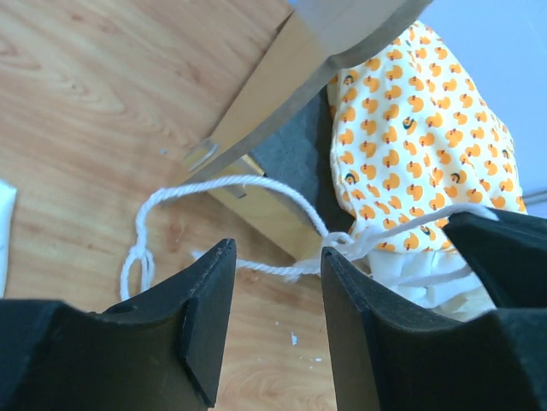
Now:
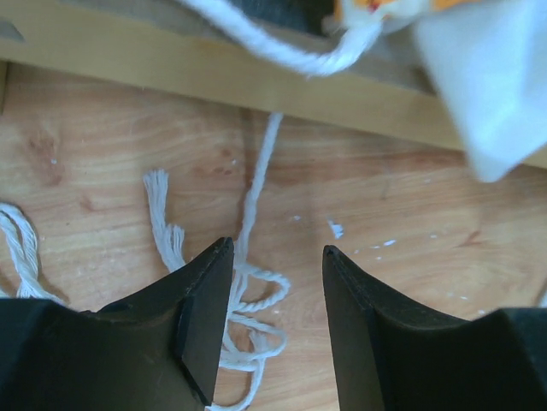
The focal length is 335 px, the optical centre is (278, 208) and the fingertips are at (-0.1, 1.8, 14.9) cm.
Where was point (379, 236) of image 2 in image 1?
[314, 353]
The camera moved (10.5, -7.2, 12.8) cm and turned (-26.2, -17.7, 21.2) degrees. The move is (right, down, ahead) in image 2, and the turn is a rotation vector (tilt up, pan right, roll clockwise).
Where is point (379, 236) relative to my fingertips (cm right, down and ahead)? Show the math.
Same point in image 1: (314, 353)
Lens distortion: small
Corrected for the turn = (314, 353) rotated by (26.2, 17.7, -21.2) degrees = (443, 157)
Disparity in y = 157 − 236 = -79 px
Pixels from centre = 157 − 208 = -51 px
Depth = (focal length × move down − pixels from centre × move ahead) ÷ disparity = (335 × (-7.2) − (-51) × 12.8) ÷ (-79) = (-2412 − (-652.8)) ÷ (-79) = -1759.2 ÷ (-79) = 22.3 cm
Right of the camera = (x − centre x) × depth ÷ focal length = (379 − 278) × 22.3 ÷ 335 = 6.7 cm
Down from the camera = (y − centre y) × depth ÷ focal length = (236 − 208) × 22.3 ÷ 335 = 1.9 cm
Offset = (right, down, depth) − fingertips = (6.7, 1.9, 22.3) − (-0.1, 1.8, 14.9) = (6.8, 0.1, 7.4) cm
Between the fingers? no
